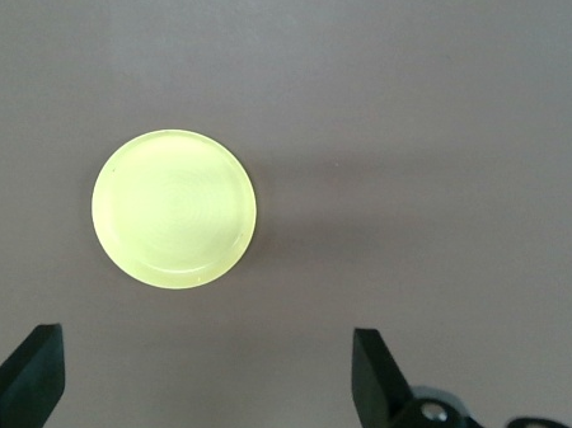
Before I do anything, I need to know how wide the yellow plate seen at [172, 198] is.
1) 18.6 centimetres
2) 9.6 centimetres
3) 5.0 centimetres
1
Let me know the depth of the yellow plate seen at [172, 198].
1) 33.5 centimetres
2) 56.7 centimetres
2
